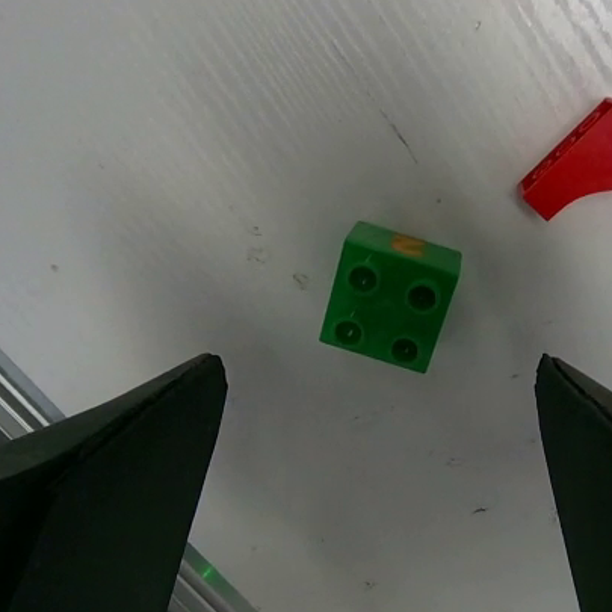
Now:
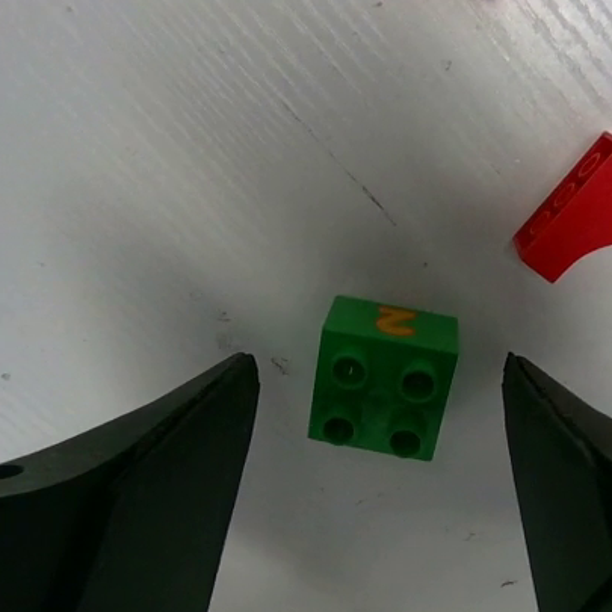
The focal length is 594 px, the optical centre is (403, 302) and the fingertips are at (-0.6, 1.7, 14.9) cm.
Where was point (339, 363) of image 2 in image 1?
[355, 272]
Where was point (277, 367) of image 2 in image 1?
[297, 283]
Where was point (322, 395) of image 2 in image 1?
[337, 301]
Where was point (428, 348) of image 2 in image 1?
[433, 267]
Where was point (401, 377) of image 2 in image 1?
[407, 289]
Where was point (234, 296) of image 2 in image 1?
[267, 213]
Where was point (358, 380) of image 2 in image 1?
[369, 288]
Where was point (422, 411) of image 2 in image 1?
[423, 322]
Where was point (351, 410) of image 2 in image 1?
[360, 315]
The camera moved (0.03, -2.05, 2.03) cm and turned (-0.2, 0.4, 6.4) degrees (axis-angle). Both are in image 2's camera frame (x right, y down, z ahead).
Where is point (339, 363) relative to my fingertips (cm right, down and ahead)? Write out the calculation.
In image 1: (355, 272)
Lens distortion: small
Without the rotation = (355, 272) rotated by (0.2, -0.4, -6.4) degrees = (348, 276)
Disparity in y = 276 - 363 = -87 px
Pixels from centre = 276 - 302 = -26 px
Depth = (focal length * move down - pixels from centre * move ahead) / disparity = (594 * (-2.05) - (-26) * 2.03) / (-87) = (-1217.7 - (-52.78)) / (-87) = -1164.92 / (-87) = 13.4 cm
Right of the camera = (x - centre x) * depth / focal length = (339 - 403) * 13.4 / 594 = -1.4 cm
Down from the camera = (y - centre y) * depth / focal length = (363 - 302) * 13.4 / 594 = 1.4 cm
From the fingertips = (right, down, depth) - fingertips = (-1.4, 1.4, 13.4) - (-0.6, 1.7, 14.9) = (-0.8, -0.3, -1.5) cm
Would closing now pinch that exact spot? maybe
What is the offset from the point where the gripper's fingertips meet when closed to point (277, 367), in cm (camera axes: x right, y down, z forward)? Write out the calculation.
In image 1: (297, 283)
Lens distortion: small
Without the rotation = (297, 283) rotated by (0.2, -0.4, -6.4) degrees = (291, 293)
Disparity in y = 293 - 367 = -74 px
Pixels from centre = 293 - 302 = -9 px
Depth = (focal length * move down - pixels from centre * move ahead) / disparity = (594 * (-2.05) - (-9) * 2.03) / (-74) = (-1217.7 - (-18.27)) / (-74) = -1199.43 / (-74) = 16.2 cm
Right of the camera = (x - centre x) * depth / focal length = (277 - 403) * 16.2 / 594 = -3.4 cm
Down from the camera = (y - centre y) * depth / focal length = (367 - 302) * 16.2 / 594 = 1.8 cm
From the fingertips = (right, down, depth) - fingertips = (-3.4, 1.8, 16.2) - (-0.6, 1.7, 14.9) = (-2.8, 0.1, 1.3) cm
Would closing now pinch that exact spot? maybe
